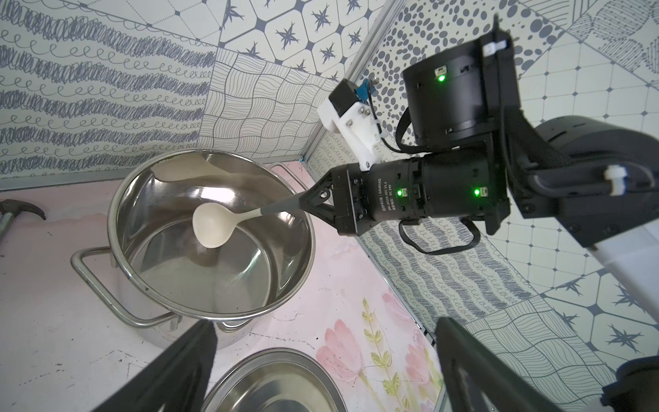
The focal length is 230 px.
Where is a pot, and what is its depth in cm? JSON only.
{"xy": [230, 284], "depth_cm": 43.5}
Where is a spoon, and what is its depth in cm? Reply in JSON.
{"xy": [216, 220], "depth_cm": 42.4}
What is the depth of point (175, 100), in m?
0.44
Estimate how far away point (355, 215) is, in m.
0.22
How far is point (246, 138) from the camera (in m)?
0.64
